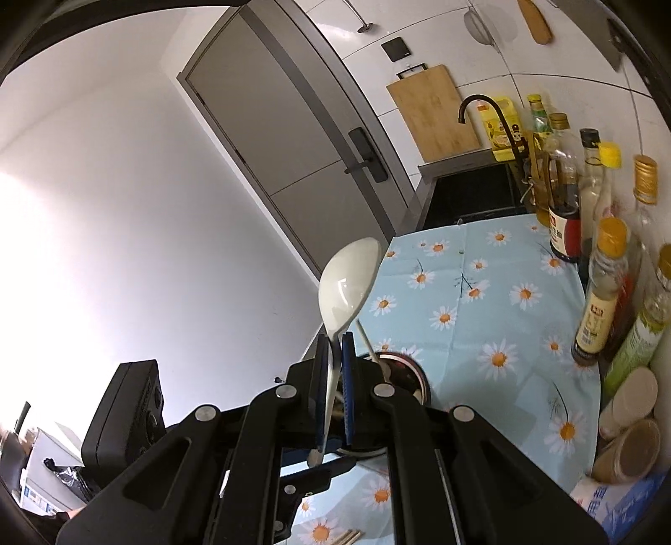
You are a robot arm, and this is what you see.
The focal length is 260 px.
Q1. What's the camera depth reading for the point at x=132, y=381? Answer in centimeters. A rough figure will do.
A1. 10

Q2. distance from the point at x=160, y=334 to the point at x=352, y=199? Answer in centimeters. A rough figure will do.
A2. 125

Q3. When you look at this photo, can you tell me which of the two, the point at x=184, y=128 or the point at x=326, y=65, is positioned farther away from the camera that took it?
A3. point at x=184, y=128

